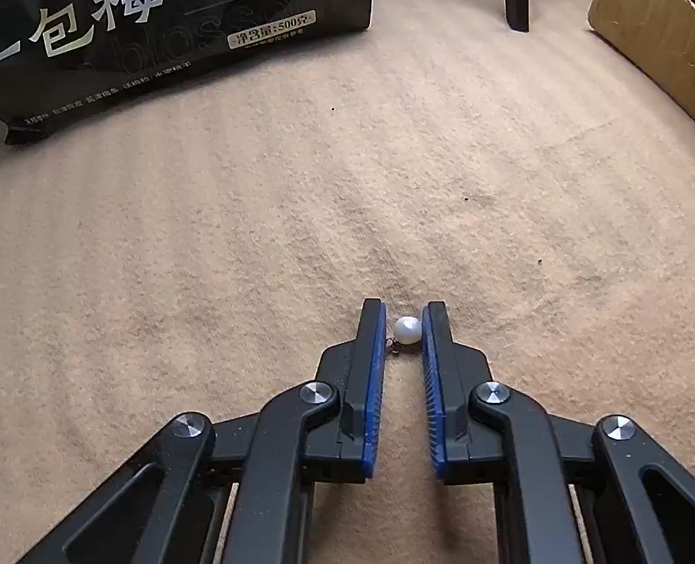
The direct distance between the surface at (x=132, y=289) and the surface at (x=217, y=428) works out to 7.9cm.
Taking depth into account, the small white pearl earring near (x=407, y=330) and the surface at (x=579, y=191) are 9.1cm apart.
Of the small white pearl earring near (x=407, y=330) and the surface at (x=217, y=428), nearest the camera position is the surface at (x=217, y=428).
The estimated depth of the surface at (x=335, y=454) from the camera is 7.4cm.
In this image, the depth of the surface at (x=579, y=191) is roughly 14.1cm.
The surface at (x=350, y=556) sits 9.8cm from the camera.
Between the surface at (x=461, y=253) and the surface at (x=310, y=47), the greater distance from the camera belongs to the surface at (x=310, y=47).
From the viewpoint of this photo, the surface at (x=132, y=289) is 13.6cm away.
